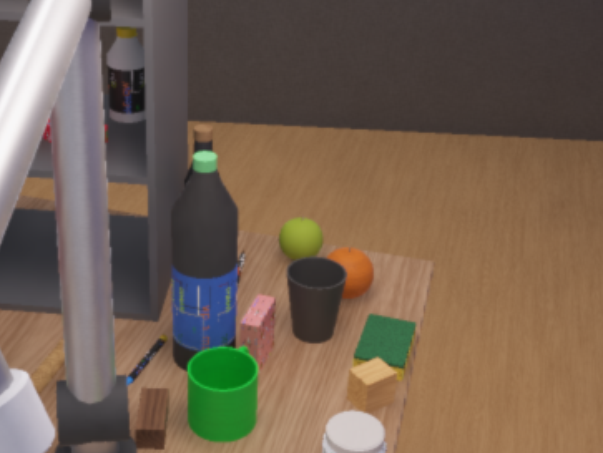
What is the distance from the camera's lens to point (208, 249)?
1.259 m

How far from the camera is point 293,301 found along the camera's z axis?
1.405 metres

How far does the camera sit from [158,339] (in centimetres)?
140.3

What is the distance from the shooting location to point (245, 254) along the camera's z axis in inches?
63.89

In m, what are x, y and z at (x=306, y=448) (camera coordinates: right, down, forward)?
(0.006, 0.275, 1.241)

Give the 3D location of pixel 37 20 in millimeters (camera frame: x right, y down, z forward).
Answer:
(-240, -187, 872)

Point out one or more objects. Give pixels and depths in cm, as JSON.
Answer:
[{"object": "bottle", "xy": [203, 263], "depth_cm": 126.8}, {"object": "cup", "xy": [313, 302], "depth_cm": 138.5}, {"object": "block", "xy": [151, 418], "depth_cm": 122.5}]

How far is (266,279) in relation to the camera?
1.573m

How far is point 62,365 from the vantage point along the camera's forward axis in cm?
134.1

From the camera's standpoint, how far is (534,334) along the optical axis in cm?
275.2

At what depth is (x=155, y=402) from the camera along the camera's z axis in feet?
4.108
